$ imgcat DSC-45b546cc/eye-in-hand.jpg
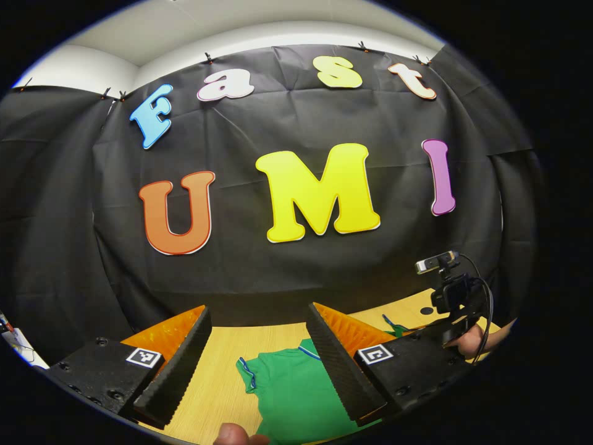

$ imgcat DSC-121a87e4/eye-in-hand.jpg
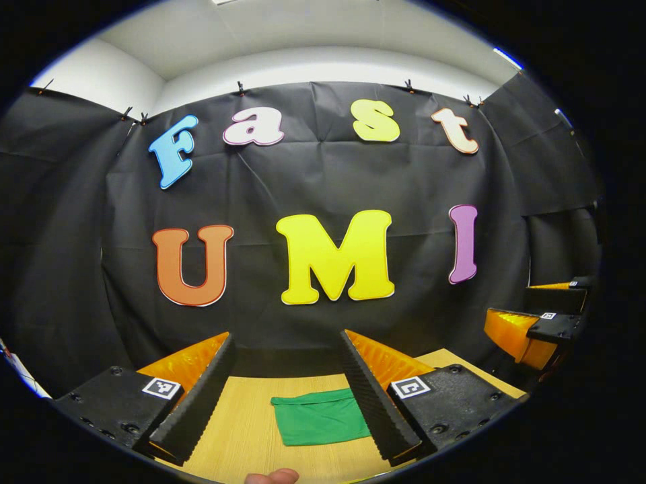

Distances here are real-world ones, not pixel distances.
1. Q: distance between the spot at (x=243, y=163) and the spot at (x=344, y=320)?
I get 75.0cm.
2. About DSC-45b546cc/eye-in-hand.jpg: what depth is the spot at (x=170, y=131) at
The spot at (x=170, y=131) sits about 65.7cm away.
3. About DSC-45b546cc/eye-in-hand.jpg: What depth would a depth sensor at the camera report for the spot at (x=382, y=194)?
Roughly 62.0cm.
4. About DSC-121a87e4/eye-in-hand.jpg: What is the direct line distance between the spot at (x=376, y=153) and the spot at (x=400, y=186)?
Around 17.9cm, point to point.
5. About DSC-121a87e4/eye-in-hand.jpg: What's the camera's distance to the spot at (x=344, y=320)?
Maybe 65.2cm.
